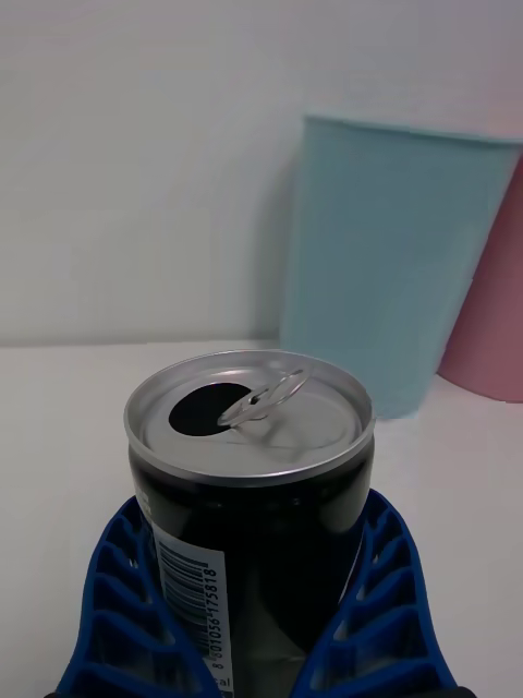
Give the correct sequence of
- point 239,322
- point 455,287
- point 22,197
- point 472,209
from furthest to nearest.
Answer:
point 239,322 > point 22,197 > point 455,287 > point 472,209

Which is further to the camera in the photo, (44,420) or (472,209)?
(44,420)

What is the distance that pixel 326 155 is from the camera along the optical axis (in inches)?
11.27

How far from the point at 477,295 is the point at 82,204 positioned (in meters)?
0.361

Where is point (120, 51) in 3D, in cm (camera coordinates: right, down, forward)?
(-10.7, -22.9, 32.5)

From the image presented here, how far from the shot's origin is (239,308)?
1.490 ft

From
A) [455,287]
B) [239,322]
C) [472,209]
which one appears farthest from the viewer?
[239,322]

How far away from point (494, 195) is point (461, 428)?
193mm

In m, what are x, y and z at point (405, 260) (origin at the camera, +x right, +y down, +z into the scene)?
(0.101, -0.063, 0.294)

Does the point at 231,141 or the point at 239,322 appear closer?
the point at 231,141

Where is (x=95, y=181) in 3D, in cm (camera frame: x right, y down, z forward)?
(-14.1, -14.5, 36.5)

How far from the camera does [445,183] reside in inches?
10.41

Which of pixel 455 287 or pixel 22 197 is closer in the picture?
pixel 455 287

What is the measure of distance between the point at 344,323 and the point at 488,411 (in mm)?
180

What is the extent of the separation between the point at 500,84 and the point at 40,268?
46.6 cm

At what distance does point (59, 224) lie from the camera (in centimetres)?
37.5

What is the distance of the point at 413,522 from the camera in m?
0.277

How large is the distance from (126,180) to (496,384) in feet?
1.270

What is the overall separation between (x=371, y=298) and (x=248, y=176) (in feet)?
0.561

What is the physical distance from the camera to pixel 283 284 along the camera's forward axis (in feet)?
1.483

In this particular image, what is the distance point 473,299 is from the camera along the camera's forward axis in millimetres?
391

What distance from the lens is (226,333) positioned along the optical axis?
46.5 cm

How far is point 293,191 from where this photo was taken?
406 mm
